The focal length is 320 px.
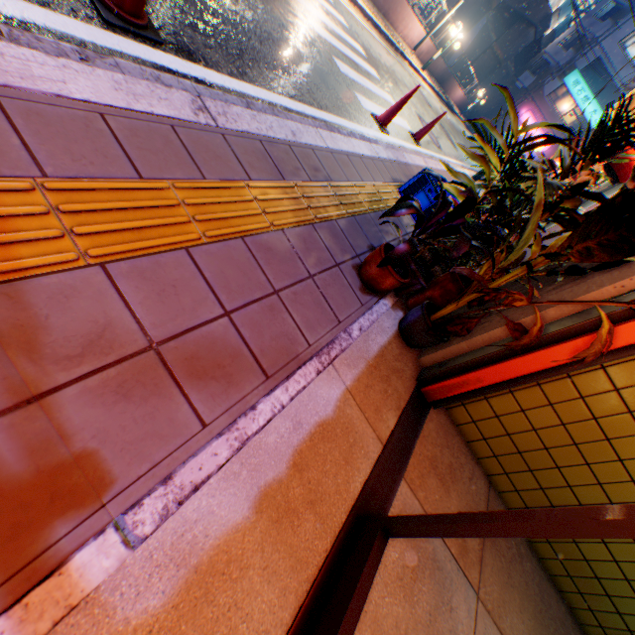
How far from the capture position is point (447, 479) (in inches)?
79.4

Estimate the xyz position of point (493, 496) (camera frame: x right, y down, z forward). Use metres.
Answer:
(1.30, 1.33, 2.35)

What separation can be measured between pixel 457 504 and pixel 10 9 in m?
3.54

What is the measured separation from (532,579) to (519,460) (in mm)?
826

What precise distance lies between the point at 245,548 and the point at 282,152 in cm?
235

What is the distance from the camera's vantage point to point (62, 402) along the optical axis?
857 millimetres

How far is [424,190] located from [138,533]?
160 inches

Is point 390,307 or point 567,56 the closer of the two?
point 390,307

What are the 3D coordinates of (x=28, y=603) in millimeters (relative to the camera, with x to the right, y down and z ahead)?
(-617, 611, 677)

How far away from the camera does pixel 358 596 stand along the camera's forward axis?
3.53 feet

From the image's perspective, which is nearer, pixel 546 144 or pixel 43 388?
pixel 43 388

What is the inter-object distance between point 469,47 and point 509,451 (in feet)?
251

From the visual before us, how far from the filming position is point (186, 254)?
1.35 m

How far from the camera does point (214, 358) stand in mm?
1232

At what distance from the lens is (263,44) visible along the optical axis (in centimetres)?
355

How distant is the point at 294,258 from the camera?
73.7 inches

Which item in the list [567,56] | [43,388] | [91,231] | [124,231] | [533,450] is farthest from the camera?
[567,56]

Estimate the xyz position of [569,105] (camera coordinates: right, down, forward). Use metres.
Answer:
(26.14, -22.02, 33.00)

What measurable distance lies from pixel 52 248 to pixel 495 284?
2.23 meters

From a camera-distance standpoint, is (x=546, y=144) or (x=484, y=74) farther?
(x=484, y=74)

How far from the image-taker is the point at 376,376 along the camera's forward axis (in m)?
1.95

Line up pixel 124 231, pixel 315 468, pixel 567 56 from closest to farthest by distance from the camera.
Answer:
pixel 124 231 → pixel 315 468 → pixel 567 56

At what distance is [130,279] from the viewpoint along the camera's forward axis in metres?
1.13
